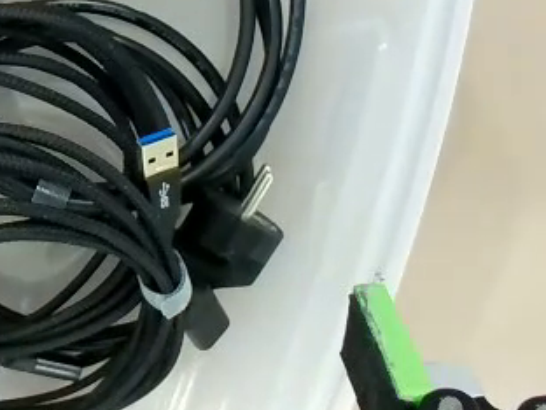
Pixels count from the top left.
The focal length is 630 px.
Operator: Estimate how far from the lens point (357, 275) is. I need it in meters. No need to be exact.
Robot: It's about 0.19 meters away.
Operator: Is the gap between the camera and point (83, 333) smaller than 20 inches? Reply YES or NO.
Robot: YES.
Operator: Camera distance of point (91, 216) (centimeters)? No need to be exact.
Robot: The camera is 17 centimeters from point (91, 216).
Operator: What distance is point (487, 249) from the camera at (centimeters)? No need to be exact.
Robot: I'd estimate 33 centimeters.
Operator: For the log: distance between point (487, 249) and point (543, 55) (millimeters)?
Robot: It comes to 108 millimeters.
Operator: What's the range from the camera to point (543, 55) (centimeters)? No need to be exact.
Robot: Approximately 32 centimeters.
